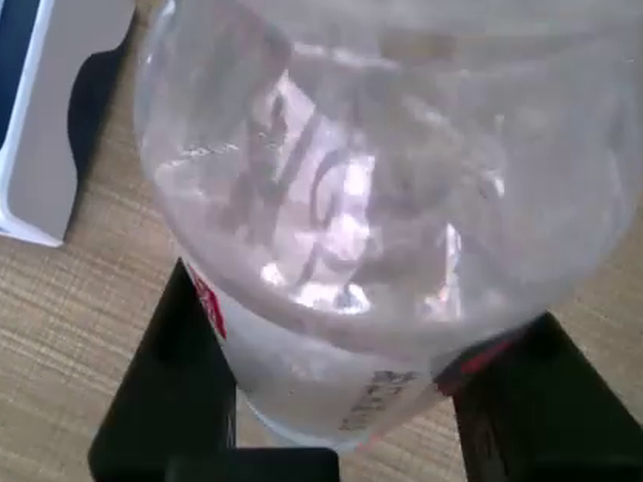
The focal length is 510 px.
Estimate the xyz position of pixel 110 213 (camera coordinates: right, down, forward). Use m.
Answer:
(-0.085, -0.011, 0.194)

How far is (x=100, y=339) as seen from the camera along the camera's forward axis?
189 millimetres

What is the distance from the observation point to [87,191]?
0.194 meters

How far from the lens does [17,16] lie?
14.0cm

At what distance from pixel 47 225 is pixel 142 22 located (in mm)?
94

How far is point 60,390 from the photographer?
18.6 centimetres

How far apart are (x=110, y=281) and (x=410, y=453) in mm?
135

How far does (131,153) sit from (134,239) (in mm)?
36

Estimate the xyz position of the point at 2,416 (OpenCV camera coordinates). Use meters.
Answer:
(-0.123, 0.068, 0.183)

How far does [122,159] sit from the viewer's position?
197 mm

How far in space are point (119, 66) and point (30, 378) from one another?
12.7 cm

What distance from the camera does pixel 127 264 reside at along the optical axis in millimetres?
193

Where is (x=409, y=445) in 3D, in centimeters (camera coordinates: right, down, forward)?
(3.3, 7.9, 19.7)

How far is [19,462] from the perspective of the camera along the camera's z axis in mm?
182

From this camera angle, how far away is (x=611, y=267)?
211mm

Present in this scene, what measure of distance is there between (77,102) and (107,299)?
7.5 centimetres

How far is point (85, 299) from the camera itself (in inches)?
7.49

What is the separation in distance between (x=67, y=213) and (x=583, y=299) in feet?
0.670
